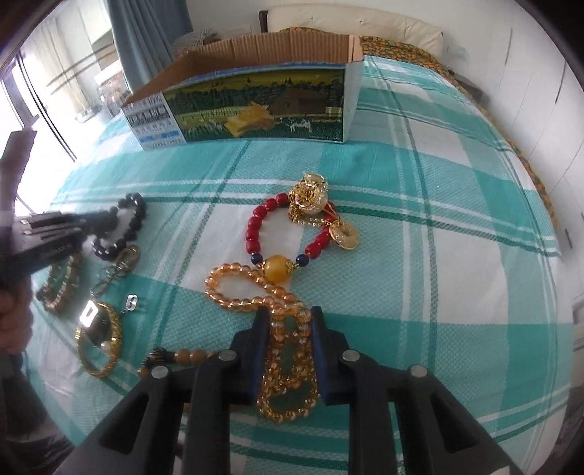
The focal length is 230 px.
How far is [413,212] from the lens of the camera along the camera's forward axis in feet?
0.51

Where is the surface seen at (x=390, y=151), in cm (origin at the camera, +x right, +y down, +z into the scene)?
(10.4, -10.2, 19.3)

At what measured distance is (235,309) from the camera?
0.13 m

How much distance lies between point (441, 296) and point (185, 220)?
0.20 m

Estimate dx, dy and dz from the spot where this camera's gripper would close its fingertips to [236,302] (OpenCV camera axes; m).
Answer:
(-0.033, -0.005, 0.005)

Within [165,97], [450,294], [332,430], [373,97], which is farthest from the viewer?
[373,97]

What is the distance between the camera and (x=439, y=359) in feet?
0.34

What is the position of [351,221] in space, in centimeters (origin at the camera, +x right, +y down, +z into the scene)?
(4.6, -2.2, 15.8)

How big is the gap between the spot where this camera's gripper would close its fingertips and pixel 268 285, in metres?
0.02

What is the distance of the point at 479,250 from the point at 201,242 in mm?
224

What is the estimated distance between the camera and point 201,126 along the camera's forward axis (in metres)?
0.21

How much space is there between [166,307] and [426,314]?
0.18m

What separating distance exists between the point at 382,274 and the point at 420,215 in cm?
6.5

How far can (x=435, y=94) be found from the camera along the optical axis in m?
0.27

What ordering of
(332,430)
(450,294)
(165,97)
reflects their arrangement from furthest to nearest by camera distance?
1. (165,97)
2. (450,294)
3. (332,430)

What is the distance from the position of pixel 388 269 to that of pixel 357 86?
16.9 centimetres

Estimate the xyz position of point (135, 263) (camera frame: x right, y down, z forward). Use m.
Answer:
(-0.129, 0.009, 0.160)

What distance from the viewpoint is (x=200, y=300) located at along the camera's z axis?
0.461 feet

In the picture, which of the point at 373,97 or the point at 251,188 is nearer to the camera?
the point at 251,188

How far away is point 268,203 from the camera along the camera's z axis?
16.4 cm

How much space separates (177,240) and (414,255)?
180mm

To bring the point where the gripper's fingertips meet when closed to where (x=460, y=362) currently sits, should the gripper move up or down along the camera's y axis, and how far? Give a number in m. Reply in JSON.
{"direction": "down", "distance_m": 0.035}

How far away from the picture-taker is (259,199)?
0.18 metres

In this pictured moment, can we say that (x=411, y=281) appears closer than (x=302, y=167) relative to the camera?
Yes

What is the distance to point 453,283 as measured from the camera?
0.13 metres

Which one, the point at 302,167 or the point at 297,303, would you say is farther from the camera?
the point at 302,167

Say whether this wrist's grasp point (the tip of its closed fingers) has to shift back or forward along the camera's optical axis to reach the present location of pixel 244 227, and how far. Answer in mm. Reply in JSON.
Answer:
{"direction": "forward", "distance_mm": 36}
